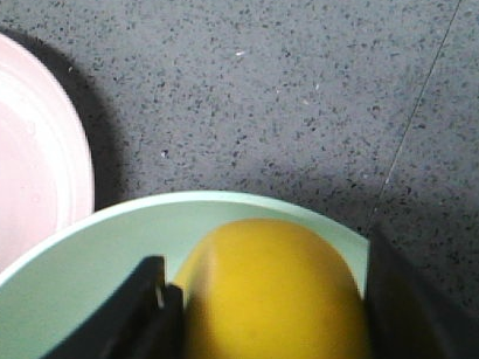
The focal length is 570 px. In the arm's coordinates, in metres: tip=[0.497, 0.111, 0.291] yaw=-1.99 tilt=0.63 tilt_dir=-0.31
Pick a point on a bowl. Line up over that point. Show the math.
Bowl: pixel (48, 291)
Where the gripper would land: (273, 295)
Error right in the picture ~ -0.091 m
Error up in the picture ~ 0.003 m
Picture right, in the arm's axes = (cos(yaw), sin(yaw)) = (cos(-1.99), sin(-1.99)) = (-0.407, -0.913)
Picture up, in the arm's axes = (-sin(yaw), cos(yaw)) = (0.913, -0.407)
Move = error right * picture right + error up * picture up = -0.091 * (-0.407, -0.913) + 0.003 * (0.913, -0.407) = (0.040, 0.082) m
Goal = tip + move = (0.497, 0.111) + (0.040, 0.082) = (0.537, 0.193) m
Distance to move = sqrt(0.040**2 + 0.082**2) = 0.091 m
Lined up to begin with (within 0.02 m)? 0.091 >= 0.02, so no
